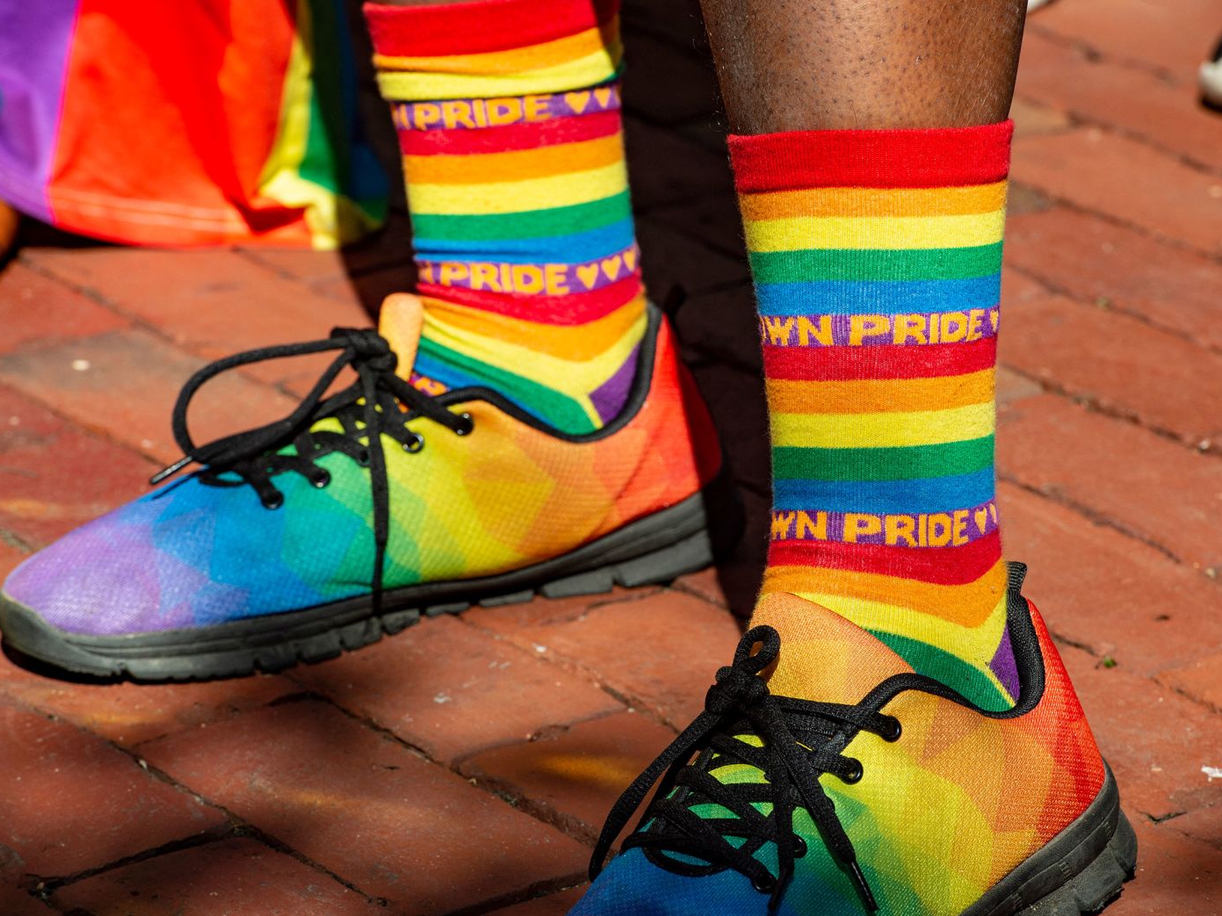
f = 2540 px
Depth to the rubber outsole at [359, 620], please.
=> 1034mm.
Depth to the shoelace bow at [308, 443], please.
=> 1027mm.
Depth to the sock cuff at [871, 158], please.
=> 843mm.
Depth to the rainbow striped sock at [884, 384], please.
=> 864mm.
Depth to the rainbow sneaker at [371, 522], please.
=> 1022mm.
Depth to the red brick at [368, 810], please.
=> 923mm.
